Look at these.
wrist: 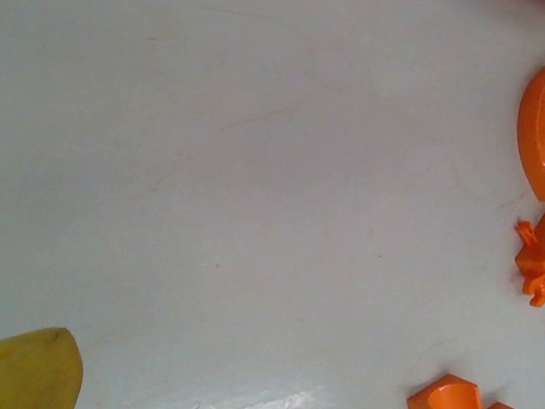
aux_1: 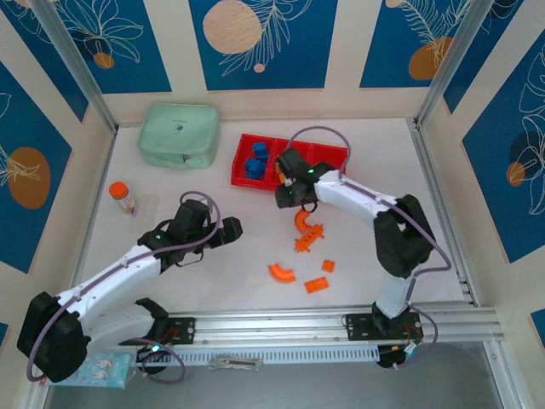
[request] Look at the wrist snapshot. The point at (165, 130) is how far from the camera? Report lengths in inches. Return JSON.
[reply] {"answer_in": 7.1}
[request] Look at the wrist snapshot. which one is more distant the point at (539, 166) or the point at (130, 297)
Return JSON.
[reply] {"answer": "point at (539, 166)"}
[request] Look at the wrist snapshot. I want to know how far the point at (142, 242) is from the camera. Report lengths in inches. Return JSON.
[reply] {"answer_in": 7.0}
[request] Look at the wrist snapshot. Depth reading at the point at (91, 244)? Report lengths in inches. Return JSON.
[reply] {"answer_in": 6.7}
